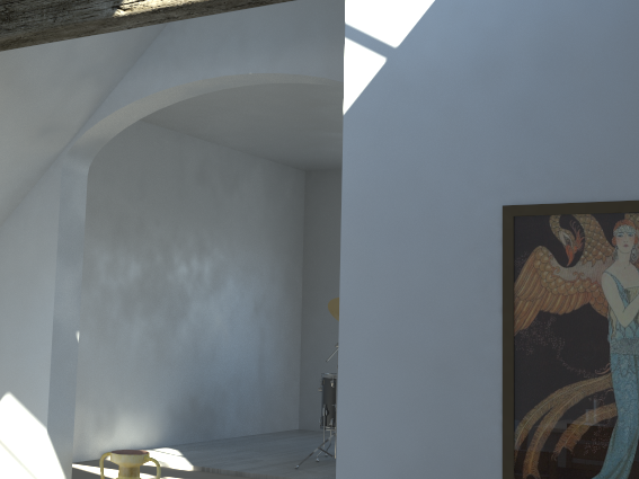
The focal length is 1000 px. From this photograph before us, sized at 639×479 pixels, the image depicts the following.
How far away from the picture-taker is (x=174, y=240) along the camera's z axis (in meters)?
9.35

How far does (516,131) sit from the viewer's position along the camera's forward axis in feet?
12.4

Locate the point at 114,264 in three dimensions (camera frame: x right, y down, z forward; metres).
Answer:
(-1.78, 0.22, 8.57)

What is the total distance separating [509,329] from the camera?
3716 mm

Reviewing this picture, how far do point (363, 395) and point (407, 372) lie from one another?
0.68 feet

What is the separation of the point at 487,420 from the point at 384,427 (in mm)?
408

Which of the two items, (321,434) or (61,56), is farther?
(321,434)

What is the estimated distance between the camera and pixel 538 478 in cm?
363

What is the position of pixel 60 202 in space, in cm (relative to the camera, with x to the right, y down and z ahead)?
(-173, -25, 654)

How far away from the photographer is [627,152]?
11.8 ft

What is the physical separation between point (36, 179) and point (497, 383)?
13.0ft

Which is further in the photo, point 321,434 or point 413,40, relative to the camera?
point 321,434

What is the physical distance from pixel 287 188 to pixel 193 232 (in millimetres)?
1925

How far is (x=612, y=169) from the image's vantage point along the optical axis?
3.61 meters

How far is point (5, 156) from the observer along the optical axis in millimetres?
6233

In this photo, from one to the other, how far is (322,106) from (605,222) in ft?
16.0

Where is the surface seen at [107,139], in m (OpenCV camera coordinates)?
(-1.44, -0.68, 6.69)

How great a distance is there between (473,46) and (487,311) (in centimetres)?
101

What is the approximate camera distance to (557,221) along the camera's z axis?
12.1 ft

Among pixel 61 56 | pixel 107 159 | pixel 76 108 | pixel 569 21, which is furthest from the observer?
pixel 107 159

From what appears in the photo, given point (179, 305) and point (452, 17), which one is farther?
point (179, 305)

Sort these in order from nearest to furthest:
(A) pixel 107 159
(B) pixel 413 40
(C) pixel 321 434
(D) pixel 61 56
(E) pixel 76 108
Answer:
(B) pixel 413 40, (D) pixel 61 56, (E) pixel 76 108, (A) pixel 107 159, (C) pixel 321 434

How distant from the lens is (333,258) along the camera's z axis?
11.4 metres
